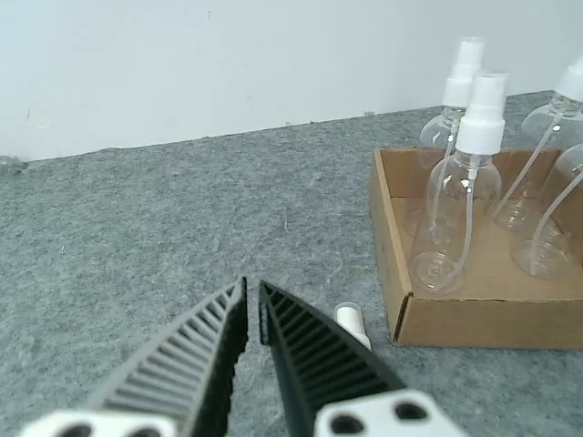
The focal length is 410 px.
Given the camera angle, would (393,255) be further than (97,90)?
No

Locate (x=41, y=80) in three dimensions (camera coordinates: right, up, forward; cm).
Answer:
(-23.0, 13.1, 38.0)

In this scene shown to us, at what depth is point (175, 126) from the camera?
427 millimetres

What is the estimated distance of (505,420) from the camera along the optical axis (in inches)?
8.17

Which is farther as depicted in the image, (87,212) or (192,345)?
(87,212)

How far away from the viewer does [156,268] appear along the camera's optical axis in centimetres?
29.6

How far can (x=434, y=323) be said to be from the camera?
8.70 inches

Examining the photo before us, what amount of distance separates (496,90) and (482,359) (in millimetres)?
144

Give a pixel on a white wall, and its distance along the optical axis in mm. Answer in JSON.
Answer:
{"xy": [229, 64], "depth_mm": 397}

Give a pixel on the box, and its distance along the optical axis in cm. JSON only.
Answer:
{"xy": [492, 322], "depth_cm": 21.7}

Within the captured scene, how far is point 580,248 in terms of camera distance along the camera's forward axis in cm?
27.8

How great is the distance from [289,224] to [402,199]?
9.6 cm

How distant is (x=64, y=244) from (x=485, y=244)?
1.052 ft

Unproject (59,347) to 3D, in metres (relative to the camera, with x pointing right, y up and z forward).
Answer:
(-0.142, -0.076, 0.252)

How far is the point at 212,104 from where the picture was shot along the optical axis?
0.419 m

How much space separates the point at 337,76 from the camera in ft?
1.390

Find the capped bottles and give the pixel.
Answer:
(455, 209)

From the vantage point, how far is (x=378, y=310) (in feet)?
0.853

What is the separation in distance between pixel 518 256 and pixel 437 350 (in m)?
0.103
